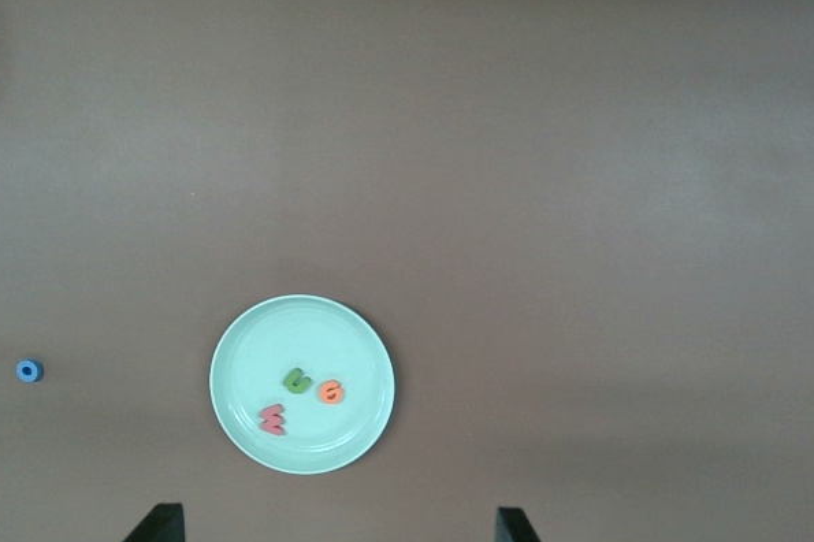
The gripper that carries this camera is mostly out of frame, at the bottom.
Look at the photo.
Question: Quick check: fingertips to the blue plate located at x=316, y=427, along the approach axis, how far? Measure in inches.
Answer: Around 17in.

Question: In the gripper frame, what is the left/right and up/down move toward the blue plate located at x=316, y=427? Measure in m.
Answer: 0.06m to the left; 0.10m down.

